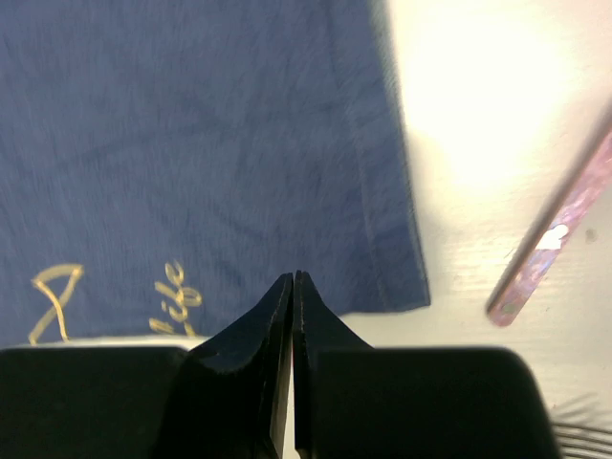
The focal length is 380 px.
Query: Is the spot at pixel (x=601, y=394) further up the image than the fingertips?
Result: no
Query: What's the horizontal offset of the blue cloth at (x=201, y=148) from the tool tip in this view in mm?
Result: left by 55 mm
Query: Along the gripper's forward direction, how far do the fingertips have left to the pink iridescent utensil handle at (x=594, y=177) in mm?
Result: approx. 51 mm
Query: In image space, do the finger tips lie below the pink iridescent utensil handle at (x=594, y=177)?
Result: yes
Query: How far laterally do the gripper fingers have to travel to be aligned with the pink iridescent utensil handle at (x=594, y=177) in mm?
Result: right by 140 mm
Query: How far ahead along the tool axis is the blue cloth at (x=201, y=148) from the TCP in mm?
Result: approx. 94 mm
